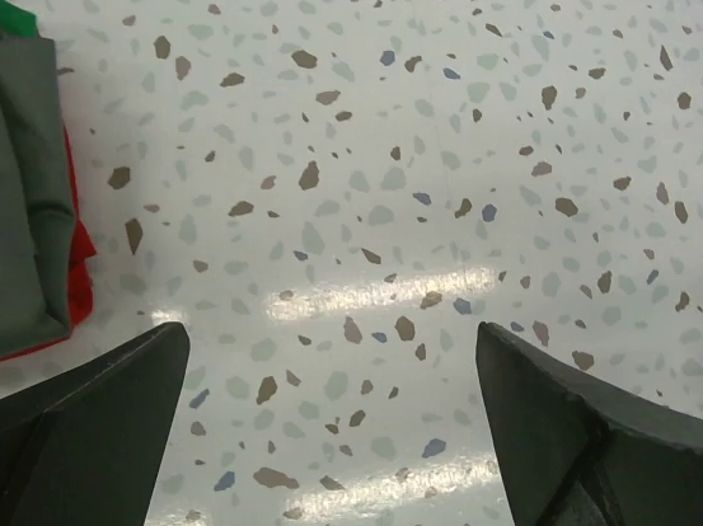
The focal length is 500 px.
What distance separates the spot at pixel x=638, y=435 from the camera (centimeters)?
Approximately 7.0 cm.
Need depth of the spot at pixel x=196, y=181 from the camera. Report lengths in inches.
14.7 in, roughly.
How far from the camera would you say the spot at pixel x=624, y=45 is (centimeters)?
About 46.1 cm from the camera.
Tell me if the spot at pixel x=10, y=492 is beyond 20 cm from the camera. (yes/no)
no
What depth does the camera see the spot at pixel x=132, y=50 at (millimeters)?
Roughly 384 mm from the viewpoint.
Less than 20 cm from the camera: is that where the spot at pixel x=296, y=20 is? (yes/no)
no
